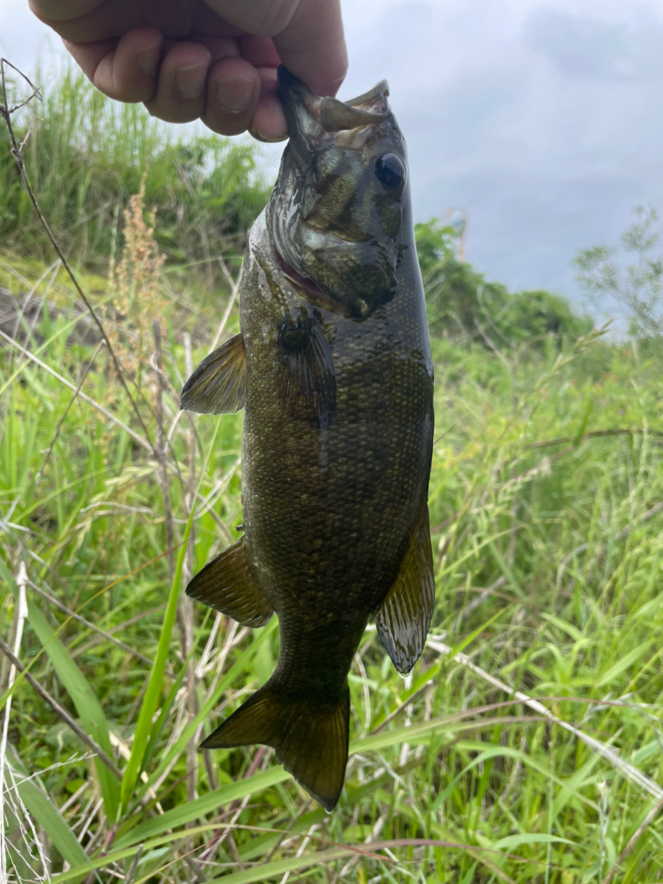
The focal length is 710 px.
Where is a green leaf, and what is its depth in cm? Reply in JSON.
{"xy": [160, 666], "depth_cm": 33.5}
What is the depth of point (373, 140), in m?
0.312
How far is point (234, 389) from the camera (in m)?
0.307
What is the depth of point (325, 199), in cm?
31.0
